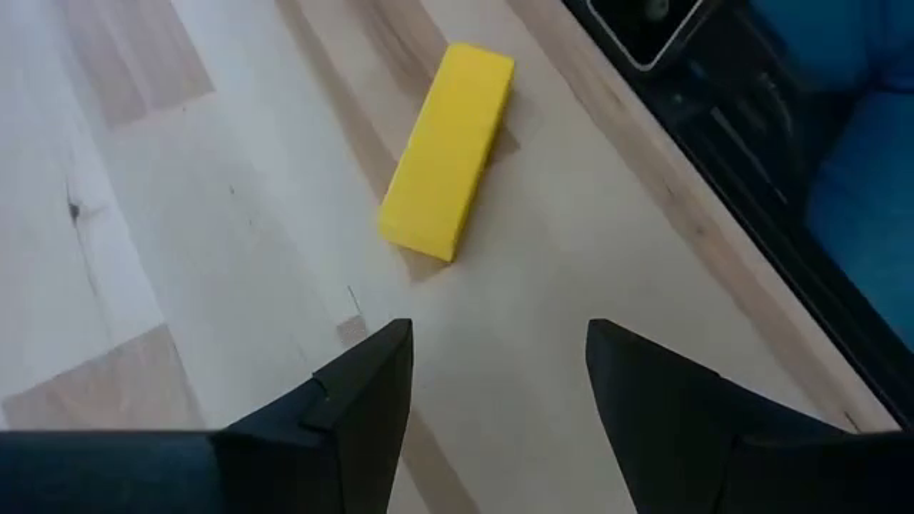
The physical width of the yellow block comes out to 0.027 m.
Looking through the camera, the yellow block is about 0.150 m away.
